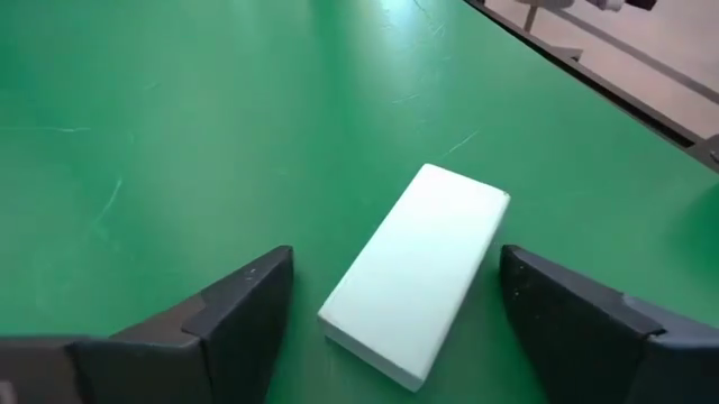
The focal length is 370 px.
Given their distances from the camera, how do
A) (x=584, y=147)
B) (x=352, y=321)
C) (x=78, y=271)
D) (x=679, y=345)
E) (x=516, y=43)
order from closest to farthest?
(x=679, y=345), (x=352, y=321), (x=78, y=271), (x=584, y=147), (x=516, y=43)

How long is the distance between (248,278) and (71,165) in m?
0.101

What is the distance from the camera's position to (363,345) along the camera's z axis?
0.081m

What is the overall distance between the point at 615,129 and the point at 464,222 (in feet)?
0.291

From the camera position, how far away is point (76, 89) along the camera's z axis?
0.162 meters

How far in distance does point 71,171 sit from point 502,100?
0.555ft

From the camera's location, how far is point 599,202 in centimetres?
11.9

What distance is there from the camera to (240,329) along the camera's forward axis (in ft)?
0.237

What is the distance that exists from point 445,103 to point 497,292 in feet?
0.270

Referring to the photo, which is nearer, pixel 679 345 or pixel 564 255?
pixel 679 345

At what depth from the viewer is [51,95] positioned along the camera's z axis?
159 millimetres

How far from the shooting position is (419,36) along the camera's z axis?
0.185 m

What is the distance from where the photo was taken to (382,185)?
0.125 meters

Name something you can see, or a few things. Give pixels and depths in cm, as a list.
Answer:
- pale mint bar (413, 269): 9.0 cm

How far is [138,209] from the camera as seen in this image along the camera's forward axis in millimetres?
120

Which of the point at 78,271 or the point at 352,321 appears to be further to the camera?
the point at 78,271

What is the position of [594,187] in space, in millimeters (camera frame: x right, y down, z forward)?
(79, -6, 123)

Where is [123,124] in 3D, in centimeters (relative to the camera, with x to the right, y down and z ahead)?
(-9.8, -3.3, 14.7)
